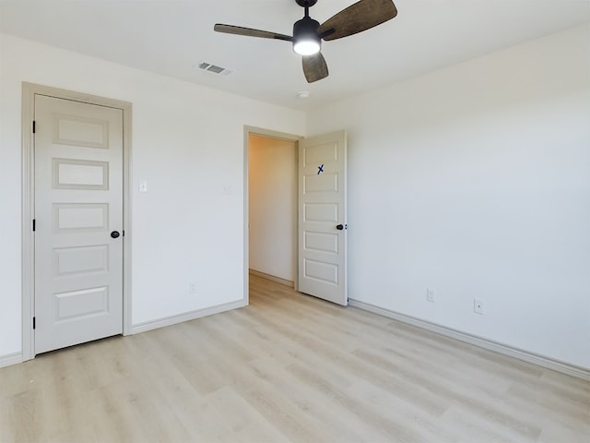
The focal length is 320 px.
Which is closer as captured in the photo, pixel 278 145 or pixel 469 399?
pixel 469 399

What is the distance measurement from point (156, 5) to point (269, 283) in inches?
150

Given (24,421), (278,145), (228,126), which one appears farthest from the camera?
(278,145)

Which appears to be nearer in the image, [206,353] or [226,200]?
[206,353]

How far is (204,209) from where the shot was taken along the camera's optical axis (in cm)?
351

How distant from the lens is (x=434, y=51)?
2.64 m

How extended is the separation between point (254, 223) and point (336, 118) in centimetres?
241

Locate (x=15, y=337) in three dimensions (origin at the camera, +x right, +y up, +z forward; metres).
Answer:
(-2.18, -0.90, 2.46)

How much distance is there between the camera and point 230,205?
3.73 m

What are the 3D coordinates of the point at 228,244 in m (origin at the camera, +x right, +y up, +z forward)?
(-0.79, -0.27, 3.73)

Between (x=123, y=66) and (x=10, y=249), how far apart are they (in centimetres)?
182

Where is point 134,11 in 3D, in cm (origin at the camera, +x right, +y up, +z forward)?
(-107, 140, 211)

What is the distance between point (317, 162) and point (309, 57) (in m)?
1.97

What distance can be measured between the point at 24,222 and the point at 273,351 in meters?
2.24

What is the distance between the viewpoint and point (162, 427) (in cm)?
176

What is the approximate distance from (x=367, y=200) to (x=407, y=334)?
1502 mm

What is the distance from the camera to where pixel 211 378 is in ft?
7.41

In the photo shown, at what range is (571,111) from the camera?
232 cm

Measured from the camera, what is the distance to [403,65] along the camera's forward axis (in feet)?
9.62

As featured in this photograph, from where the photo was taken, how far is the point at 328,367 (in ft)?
7.93

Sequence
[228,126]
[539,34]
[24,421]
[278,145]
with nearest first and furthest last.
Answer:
[24,421]
[539,34]
[228,126]
[278,145]

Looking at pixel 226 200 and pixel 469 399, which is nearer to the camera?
pixel 469 399

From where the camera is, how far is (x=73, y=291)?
274cm
